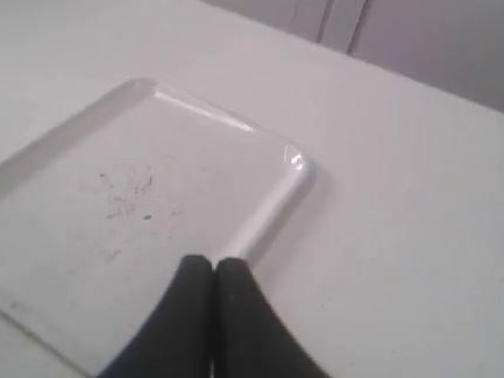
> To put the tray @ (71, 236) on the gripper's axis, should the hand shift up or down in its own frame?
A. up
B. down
B
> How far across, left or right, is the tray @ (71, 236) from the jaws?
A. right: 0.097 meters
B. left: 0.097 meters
B
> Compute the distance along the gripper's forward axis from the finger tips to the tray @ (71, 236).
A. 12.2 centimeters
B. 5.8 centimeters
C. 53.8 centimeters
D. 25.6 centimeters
D
